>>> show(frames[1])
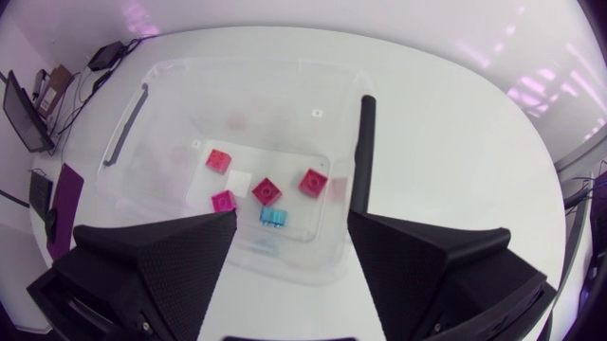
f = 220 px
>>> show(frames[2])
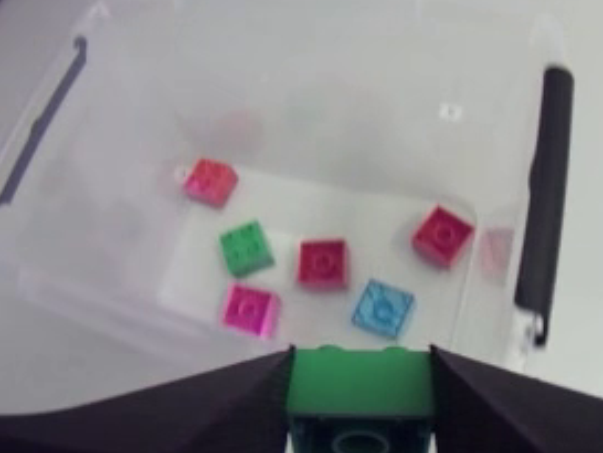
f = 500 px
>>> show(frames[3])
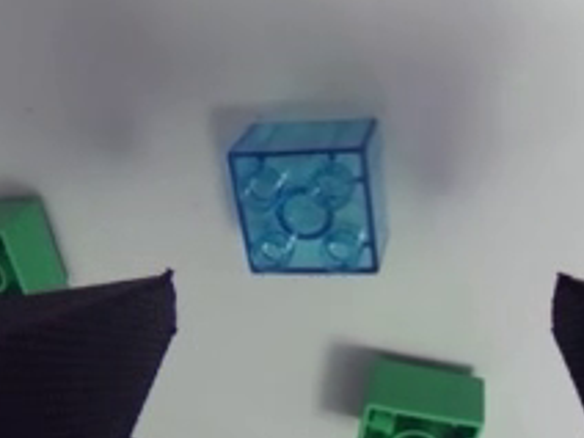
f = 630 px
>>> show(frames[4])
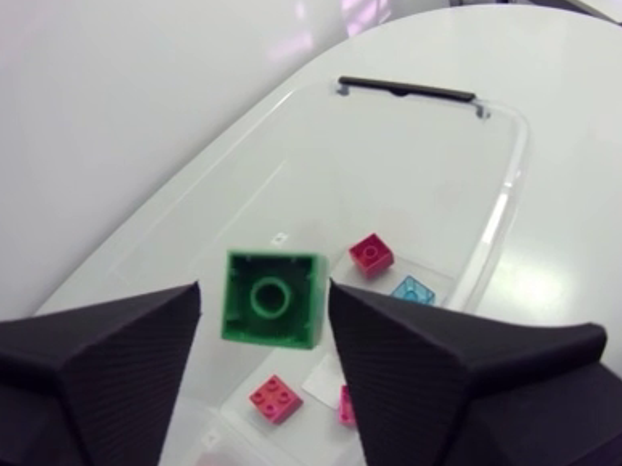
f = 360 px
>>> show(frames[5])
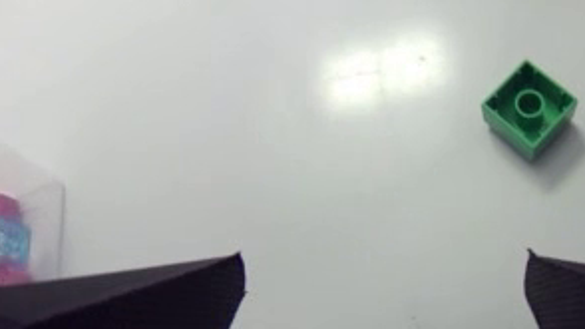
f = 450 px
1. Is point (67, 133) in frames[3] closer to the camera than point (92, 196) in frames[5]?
yes
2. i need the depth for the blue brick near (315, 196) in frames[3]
138 millimeters
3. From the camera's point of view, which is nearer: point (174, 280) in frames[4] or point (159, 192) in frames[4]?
point (174, 280) in frames[4]
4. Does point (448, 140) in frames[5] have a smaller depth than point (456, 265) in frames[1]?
no
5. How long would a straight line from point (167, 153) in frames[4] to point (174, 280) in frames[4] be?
402 millimeters
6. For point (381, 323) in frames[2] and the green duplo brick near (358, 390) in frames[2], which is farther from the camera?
point (381, 323) in frames[2]
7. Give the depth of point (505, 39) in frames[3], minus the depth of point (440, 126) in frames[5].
-84 millimeters
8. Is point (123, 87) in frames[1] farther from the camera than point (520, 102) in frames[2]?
yes
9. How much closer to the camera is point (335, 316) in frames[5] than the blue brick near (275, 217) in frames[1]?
60 millimeters
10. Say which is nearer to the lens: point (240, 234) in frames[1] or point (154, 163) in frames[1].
point (240, 234) in frames[1]
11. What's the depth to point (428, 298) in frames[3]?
165 millimeters
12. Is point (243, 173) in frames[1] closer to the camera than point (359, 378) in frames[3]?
no
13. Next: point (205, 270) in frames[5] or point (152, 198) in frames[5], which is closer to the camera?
point (205, 270) in frames[5]
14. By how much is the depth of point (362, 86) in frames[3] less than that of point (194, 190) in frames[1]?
202 millimeters
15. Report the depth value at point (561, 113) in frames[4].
411 millimeters
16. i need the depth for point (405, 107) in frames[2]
283 millimeters
